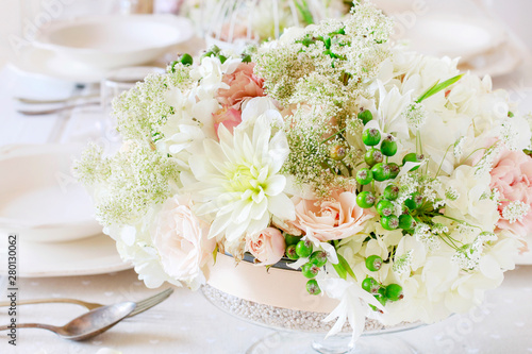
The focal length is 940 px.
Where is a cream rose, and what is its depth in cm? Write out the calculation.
Pixel: (182, 242)
Edges: (170, 199), (195, 287)
Apparent size = sqrt((195 - 170)^2 + (287 - 199)^2) = 91 px
True size: about 9.1 cm
Depth = focal length * true size / apparent size = 940 * 9.1 / 91 = 94.0 cm
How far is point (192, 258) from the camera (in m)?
0.926
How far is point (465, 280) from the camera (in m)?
0.917
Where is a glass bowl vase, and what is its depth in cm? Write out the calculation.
Pixel: (292, 313)
Edges: (209, 281), (415, 351)
Apparent size = sqrt((415 - 209)^2 + (351 - 281)^2) = 218 px
True size: about 22.7 cm
Depth = focal length * true size / apparent size = 940 * 22.7 / 218 = 97.9 cm
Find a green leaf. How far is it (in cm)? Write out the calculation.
Pixel: (438, 87)
Edges: (416, 100), (463, 74)
Apparent size = sqrt((463 - 416)^2 + (100 - 74)^2) = 54 px
True size: about 5.3 cm
Depth = focal length * true size / apparent size = 940 * 5.3 / 54 = 92.3 cm
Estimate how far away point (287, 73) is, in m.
0.947
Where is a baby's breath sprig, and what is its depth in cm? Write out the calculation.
Pixel: (129, 181)
Edges: (80, 180), (178, 178)
Apparent size = sqrt((178 - 80)^2 + (180 - 178)^2) = 98 px
True size: about 9.7 cm
Depth = focal length * true size / apparent size = 940 * 9.7 / 98 = 93.0 cm
